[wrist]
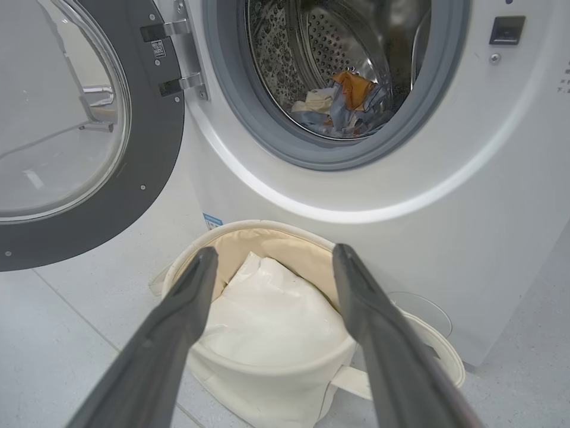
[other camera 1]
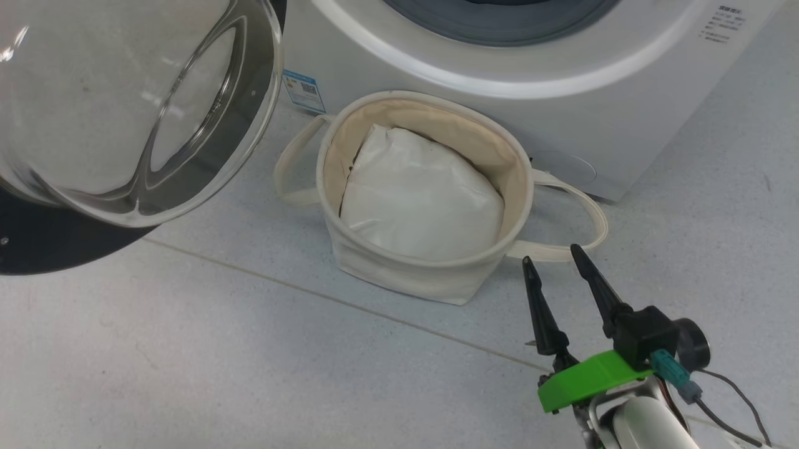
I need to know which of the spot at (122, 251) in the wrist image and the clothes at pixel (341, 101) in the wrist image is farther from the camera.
The spot at (122, 251) in the wrist image
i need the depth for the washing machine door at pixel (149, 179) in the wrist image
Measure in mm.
Around 476 millimetres
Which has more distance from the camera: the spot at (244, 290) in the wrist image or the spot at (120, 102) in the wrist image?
The spot at (244, 290) in the wrist image
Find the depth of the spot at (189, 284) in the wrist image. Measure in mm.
Around 83 millimetres
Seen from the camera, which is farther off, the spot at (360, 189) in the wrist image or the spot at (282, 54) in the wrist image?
The spot at (282, 54) in the wrist image
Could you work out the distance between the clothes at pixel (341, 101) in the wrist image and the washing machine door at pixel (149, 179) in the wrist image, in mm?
Around 357 millimetres
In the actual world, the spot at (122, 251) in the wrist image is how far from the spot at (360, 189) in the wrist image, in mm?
Around 730 millimetres
